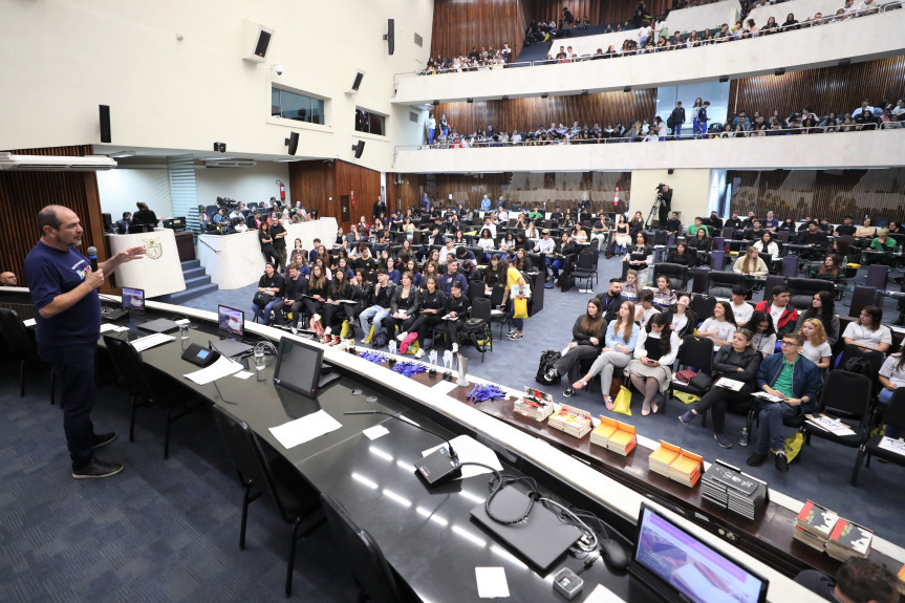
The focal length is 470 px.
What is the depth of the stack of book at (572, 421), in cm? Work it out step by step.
Endpoints: (549, 415), (590, 430)
Real size: about 33.0 cm
Size in pixels = sqrt((590 - 549)^2 + (430 - 415)^2) = 44 px
Distance from the camera = focal length * real size / size in pixels = 470 * 33.0 / 44 = 352.5 cm
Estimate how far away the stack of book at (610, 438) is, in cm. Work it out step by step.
Endpoints: (594, 428), (636, 446)
Real size: about 32.1 cm
Size in pixels = sqrt((636 - 594)^2 + (446 - 428)^2) = 46 px
Distance from the camera = focal length * real size / size in pixels = 470 * 32.1 / 46 = 328.0 cm
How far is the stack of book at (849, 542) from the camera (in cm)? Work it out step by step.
Endpoints: (830, 534), (869, 552)
Real size: about 21.5 cm
Size in pixels = sqrt((869 - 830)^2 + (552 - 534)^2) = 43 px
Distance from the camera = focal length * real size / size in pixels = 470 * 21.5 / 43 = 235.0 cm
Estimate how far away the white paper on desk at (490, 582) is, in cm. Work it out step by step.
Endpoints: (475, 582), (507, 582)
Real size: about 11.3 cm
Size in pixels = 507 - 475 = 32 px
Distance from the camera = focal length * real size / size in pixels = 470 * 11.3 / 32 = 166.0 cm
